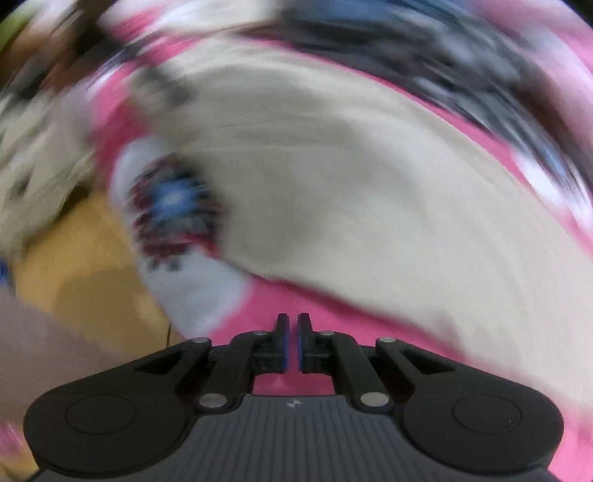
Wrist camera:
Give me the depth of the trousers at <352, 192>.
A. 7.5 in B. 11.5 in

A

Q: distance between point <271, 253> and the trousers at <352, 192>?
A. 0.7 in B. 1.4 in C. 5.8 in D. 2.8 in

D

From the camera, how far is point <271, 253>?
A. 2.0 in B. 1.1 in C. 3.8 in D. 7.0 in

D

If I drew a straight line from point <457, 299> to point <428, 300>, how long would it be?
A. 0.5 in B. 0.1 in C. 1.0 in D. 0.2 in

C

